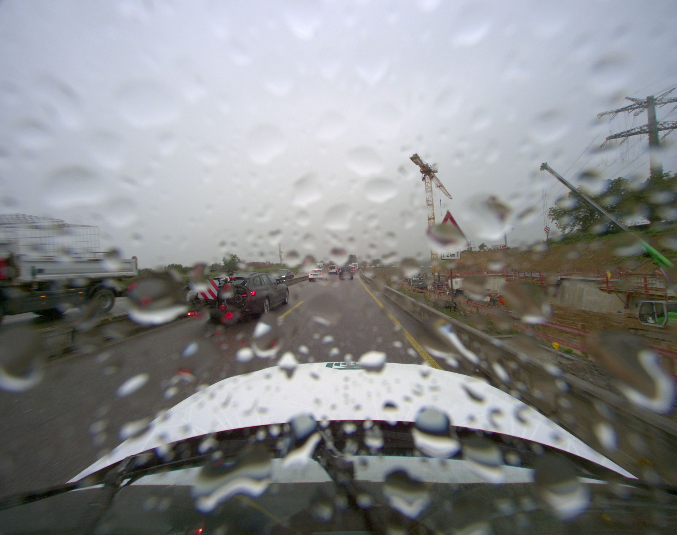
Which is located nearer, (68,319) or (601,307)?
(68,319)

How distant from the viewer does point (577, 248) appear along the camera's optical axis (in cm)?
4677

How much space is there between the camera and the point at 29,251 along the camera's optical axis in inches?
301

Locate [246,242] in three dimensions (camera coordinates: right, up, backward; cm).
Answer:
(-240, 58, -628)

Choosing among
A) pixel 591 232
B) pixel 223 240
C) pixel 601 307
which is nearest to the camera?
pixel 223 240

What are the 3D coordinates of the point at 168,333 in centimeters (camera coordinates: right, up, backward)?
(-387, -147, -560)

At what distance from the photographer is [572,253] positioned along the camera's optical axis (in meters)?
46.4

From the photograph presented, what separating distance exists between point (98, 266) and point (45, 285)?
1590mm

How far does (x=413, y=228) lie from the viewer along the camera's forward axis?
7.51 metres

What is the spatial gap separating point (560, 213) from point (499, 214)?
77845 mm

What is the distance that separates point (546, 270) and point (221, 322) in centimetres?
5755

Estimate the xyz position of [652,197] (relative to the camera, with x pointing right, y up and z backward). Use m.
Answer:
(55.08, 11.98, -45.07)

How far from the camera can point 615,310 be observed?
2915 centimetres

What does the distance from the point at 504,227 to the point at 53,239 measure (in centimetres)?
1417

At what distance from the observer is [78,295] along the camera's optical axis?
897 centimetres

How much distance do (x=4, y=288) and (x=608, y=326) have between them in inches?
1394

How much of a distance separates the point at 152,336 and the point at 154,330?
127mm

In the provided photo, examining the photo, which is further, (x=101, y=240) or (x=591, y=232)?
(x=591, y=232)

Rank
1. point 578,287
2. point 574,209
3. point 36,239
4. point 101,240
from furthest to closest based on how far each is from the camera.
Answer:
point 574,209
point 578,287
point 101,240
point 36,239

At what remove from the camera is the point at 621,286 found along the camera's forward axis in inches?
1125

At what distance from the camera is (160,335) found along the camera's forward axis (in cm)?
553

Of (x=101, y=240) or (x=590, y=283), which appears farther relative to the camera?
(x=590, y=283)

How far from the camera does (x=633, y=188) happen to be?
49.0 metres
